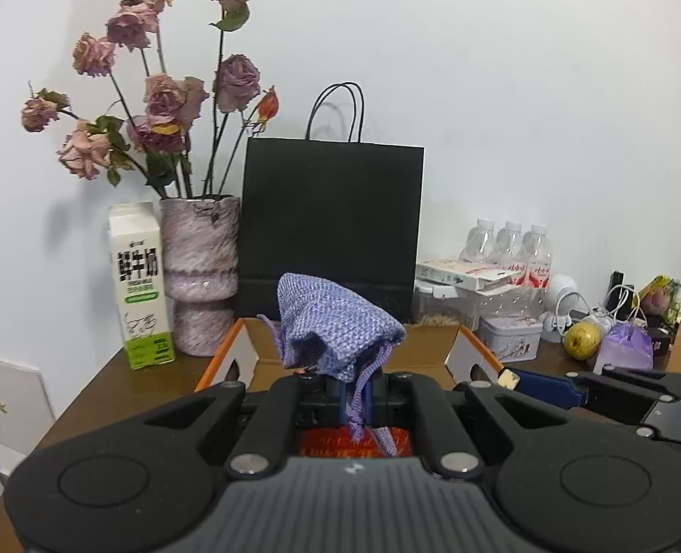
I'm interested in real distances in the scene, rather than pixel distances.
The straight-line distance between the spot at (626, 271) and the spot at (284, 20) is 36.9 inches.
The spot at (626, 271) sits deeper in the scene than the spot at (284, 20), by 6.9 inches.
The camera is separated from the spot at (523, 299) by 24.1 inches.
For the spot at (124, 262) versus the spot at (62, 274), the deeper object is the spot at (62, 274).
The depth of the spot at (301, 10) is 19.8 inches.
